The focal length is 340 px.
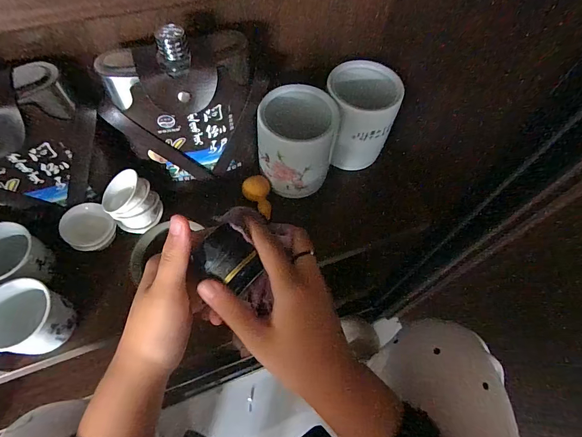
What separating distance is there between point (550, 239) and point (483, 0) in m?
0.261

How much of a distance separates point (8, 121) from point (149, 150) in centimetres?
12.7

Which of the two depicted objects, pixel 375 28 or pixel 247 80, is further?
pixel 375 28

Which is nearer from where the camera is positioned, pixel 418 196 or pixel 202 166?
pixel 202 166

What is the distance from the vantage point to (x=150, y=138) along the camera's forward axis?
14.87 inches

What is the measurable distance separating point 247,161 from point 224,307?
0.854 ft

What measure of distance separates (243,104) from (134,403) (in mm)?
306

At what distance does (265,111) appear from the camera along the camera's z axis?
39.3cm

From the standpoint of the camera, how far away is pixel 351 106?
0.417 m

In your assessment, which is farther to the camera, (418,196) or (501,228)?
(418,196)

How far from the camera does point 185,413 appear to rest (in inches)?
26.09

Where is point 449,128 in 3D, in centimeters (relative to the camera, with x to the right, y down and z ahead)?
(20.1, -11.4, 43.0)

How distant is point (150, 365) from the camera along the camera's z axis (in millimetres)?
228

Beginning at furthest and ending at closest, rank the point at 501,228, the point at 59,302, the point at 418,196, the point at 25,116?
the point at 418,196, the point at 501,228, the point at 59,302, the point at 25,116

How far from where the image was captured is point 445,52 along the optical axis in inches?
16.17

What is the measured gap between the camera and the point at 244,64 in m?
0.358

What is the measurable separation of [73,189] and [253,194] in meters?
0.211

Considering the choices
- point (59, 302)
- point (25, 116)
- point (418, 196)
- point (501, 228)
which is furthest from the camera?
point (418, 196)

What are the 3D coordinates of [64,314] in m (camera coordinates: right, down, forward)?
(-0.237, 0.101, 0.354)

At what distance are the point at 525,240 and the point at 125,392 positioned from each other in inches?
15.87

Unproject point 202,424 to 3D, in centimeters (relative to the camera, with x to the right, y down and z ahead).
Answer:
(-17.5, 40.4, 66.5)

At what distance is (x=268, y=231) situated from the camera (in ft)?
0.858

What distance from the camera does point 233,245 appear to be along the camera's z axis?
253mm
